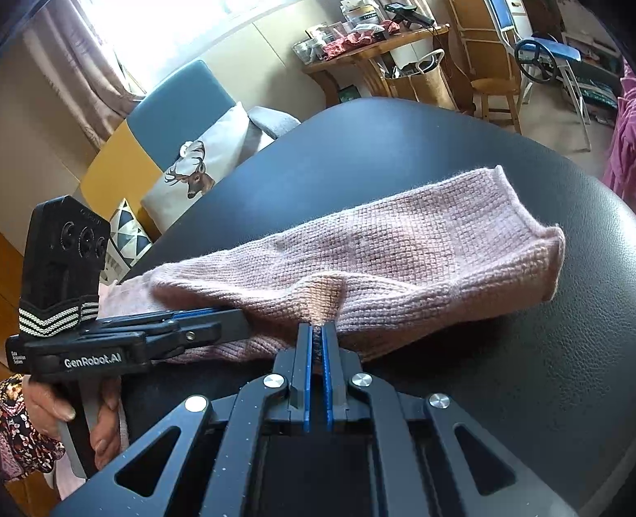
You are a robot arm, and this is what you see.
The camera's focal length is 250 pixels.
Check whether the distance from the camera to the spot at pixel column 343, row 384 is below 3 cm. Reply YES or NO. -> NO
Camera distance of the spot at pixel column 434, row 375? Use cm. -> 9.8 cm
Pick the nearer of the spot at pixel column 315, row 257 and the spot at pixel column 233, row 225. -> the spot at pixel column 315, row 257
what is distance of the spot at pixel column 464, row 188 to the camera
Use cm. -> 13.1 cm
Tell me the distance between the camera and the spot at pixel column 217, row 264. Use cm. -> 22.4 cm
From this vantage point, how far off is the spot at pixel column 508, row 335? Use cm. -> 8.9 cm
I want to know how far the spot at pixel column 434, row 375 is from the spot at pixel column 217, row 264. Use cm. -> 20.2 cm
